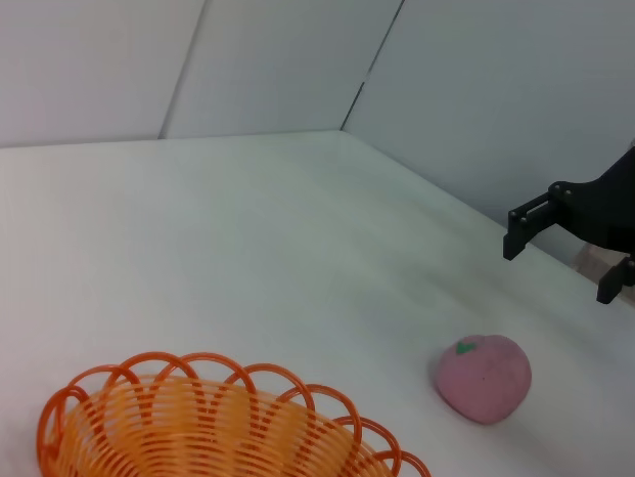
Operator: Estimate depth: the point at 333,371.
Robot: 39.9 centimeters
Operator: Which has the larger distance to the camera, the point at 344,170 or the point at 589,400?
Robot: The point at 344,170
Operator: How far back from the lens is the point at 46,53?
Robot: 45.1 centimeters
Operator: What's the as-the-crow-flies distance from the point at 554,26 to the point at 241,153?
Robot: 42.6 centimeters
Operator: How far into the scene is the point at 554,26, counting from the camera?
Robot: 78.1 centimeters
Operator: The point at 241,153 vs the point at 231,246: how much deeper into the scene is the first?
Robot: 18.5 centimeters
Operator: how far away is the point at 333,371 from the point at 344,170
Robot: 40.6 centimeters
Operator: How far apart are the point at 589,400 and the point at 231,246 in real space, point to point?
Robot: 31.5 centimeters
